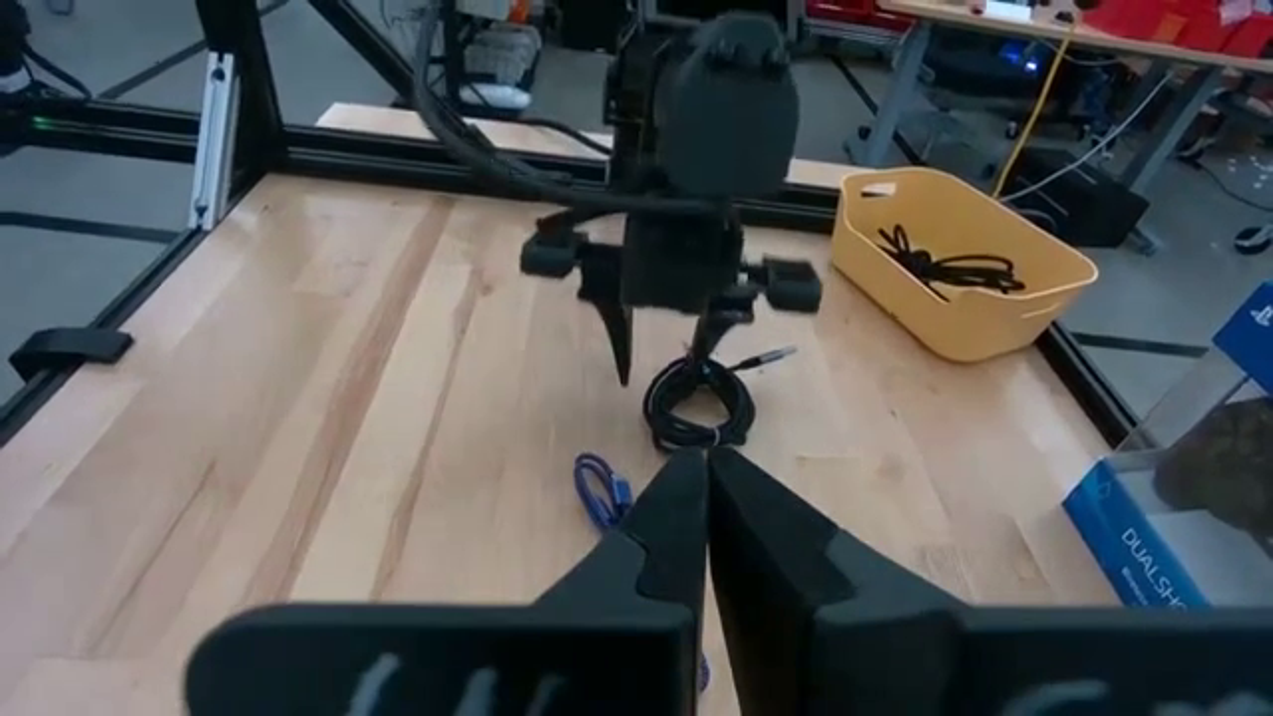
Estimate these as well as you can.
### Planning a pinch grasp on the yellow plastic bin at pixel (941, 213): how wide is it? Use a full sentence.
The real width of the yellow plastic bin at pixel (941, 213) is roughly 20.0 centimetres.

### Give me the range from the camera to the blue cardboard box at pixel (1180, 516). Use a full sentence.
By my estimate, the blue cardboard box at pixel (1180, 516) is 34.9 centimetres from the camera.

